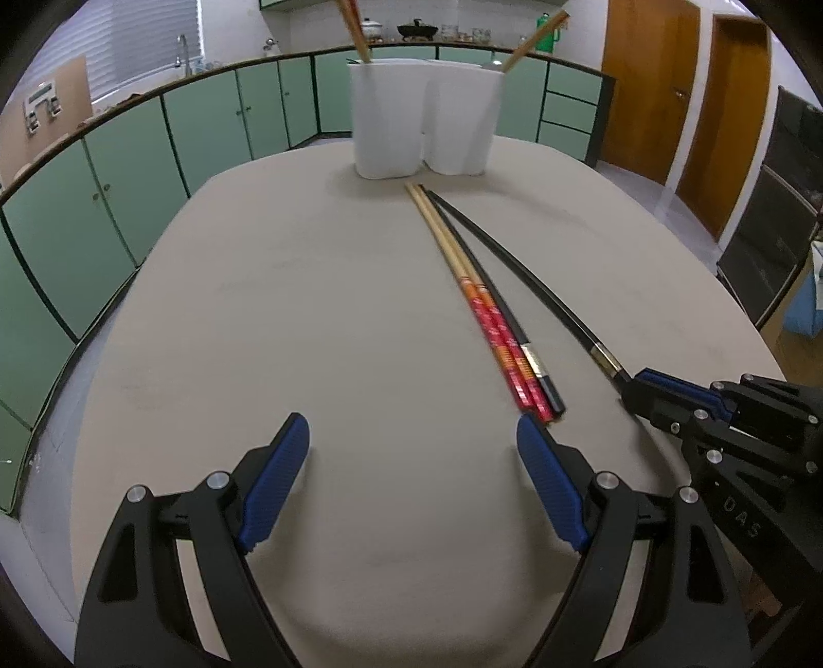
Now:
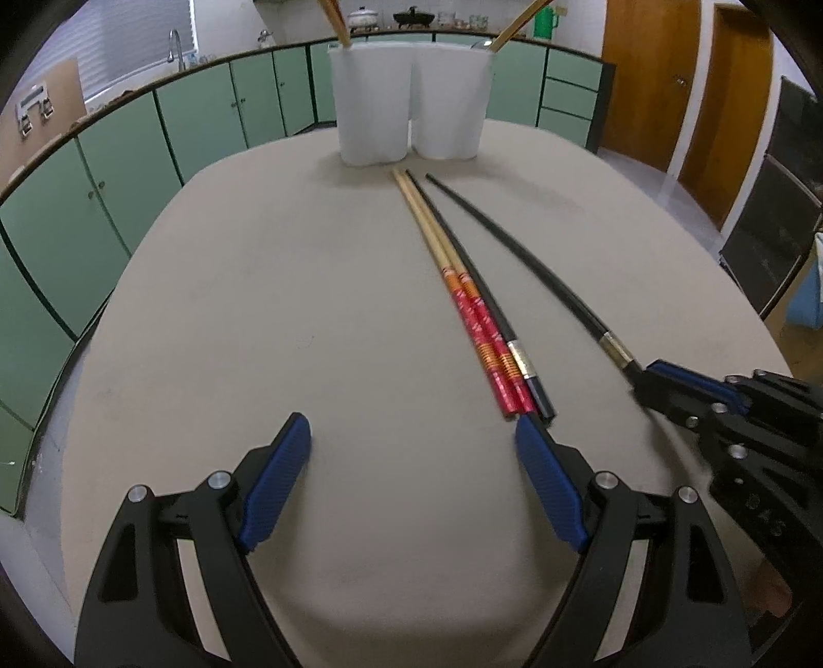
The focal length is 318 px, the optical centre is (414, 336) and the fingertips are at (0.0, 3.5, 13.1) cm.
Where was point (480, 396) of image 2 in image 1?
[489, 397]
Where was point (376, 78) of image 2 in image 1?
[394, 94]
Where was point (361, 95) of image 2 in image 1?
[381, 110]
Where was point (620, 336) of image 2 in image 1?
[609, 347]
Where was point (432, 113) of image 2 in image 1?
[445, 130]
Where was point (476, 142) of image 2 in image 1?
[484, 158]
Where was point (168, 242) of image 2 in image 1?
[188, 246]
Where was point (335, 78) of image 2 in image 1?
[354, 93]
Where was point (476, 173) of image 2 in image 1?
[485, 189]
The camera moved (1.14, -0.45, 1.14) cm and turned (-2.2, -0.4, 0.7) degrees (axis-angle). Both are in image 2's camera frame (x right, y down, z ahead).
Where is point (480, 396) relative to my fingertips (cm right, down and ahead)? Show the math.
Match in image 1: (489, 397)
Lens distortion: too large to triangulate
Depth by eye ≈ 12.1 cm
Right of the camera = (x − centre x) × depth / focal length = (480 − 414) × 12.1 / 318 = 2.5 cm
Down from the camera = (y − centre y) × depth / focal length = (396 − 336) × 12.1 / 318 = 2.3 cm
From the fingertips = (right, down, depth) − fingertips = (2.5, 2.3, 12.1) − (0.0, 3.5, 13.1) = (2.5, -1.2, -1.0) cm
Between the fingers? maybe
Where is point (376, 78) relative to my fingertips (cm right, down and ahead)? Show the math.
Match in image 1: (394, 94)
Lens distortion: too large to triangulate
Depth by eye ≈ 18.6 cm
Right of the camera ≈ -2.9 cm
Down from the camera ≈ -20.3 cm
From the fingertips = (right, down, depth) − fingertips = (-2.9, -20.3, 18.6) − (0.0, 3.5, 13.1) = (-2.9, -23.8, 5.5) cm
Between the fingers? no
